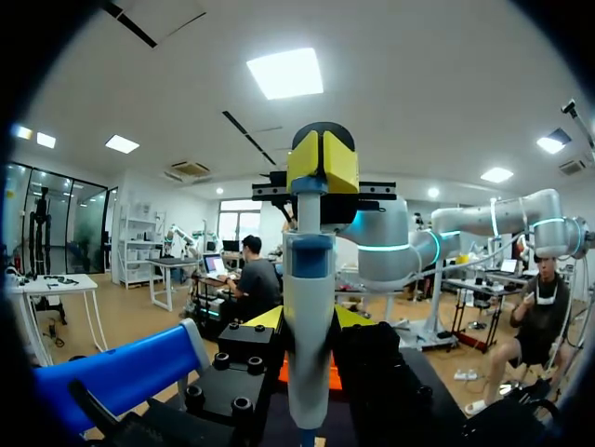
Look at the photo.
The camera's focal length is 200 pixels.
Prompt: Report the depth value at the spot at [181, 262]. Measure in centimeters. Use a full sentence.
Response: The distance between the lens and the spot at [181, 262] is 270.4 cm.

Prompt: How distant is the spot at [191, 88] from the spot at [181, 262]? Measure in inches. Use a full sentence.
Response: As the crow flies, the spot at [181, 262] to the spot at [191, 88] is 99.0 in.

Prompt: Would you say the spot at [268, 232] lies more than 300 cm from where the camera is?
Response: yep

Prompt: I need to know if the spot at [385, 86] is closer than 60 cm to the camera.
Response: nope

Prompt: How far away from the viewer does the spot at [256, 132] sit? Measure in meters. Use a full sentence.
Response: The depth of the spot at [256, 132] is 2.436 m.

